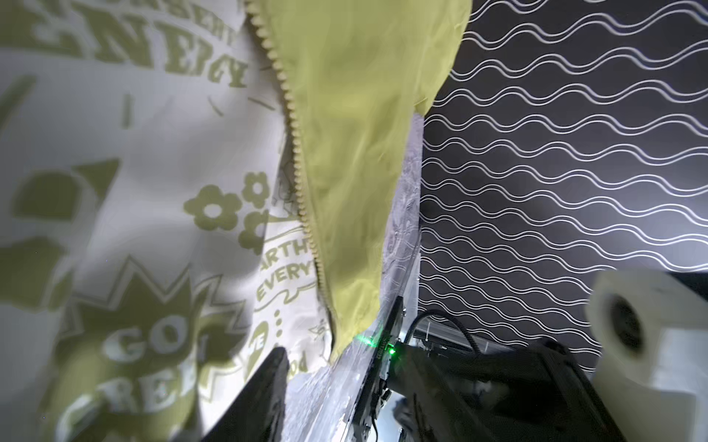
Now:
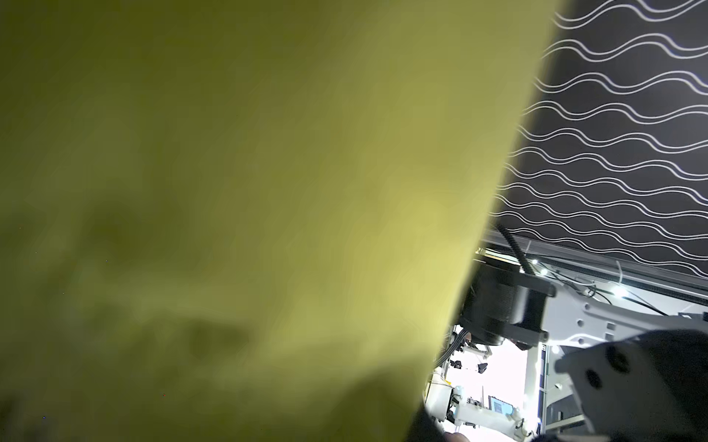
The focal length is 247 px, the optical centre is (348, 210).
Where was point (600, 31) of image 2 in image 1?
[513, 180]
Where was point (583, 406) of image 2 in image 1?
moved
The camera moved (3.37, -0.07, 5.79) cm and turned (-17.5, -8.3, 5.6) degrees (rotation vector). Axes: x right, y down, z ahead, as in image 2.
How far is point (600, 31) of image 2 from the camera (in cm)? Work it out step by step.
In image 1: (513, 180)
Lens distortion: small, but non-square pixels can throw off triangulation
Estimated depth: about 31.7 cm
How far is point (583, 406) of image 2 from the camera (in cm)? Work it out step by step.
In image 1: it moved, so can't triangulate
Estimated depth: about 10.8 cm
